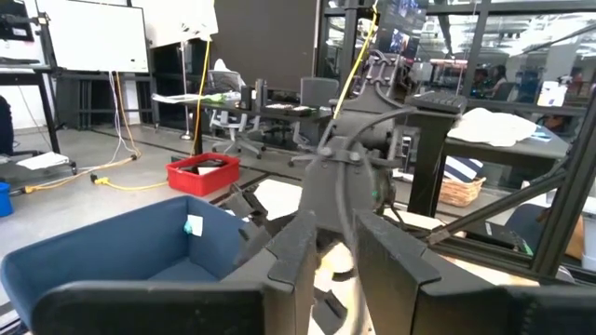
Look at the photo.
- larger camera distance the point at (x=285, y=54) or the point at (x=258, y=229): The point at (x=285, y=54).
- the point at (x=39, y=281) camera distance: 41.3 cm.
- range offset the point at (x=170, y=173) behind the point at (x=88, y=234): 215.3 cm.
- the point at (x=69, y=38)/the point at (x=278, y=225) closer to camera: The point at (x=278, y=225).
